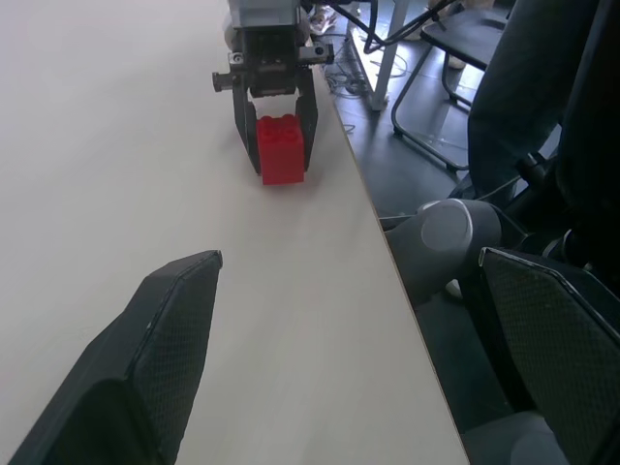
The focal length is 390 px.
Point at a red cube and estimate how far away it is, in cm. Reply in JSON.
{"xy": [278, 135], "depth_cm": 25.6}
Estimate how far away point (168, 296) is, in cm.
7.0
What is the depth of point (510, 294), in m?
0.087
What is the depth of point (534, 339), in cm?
7.9
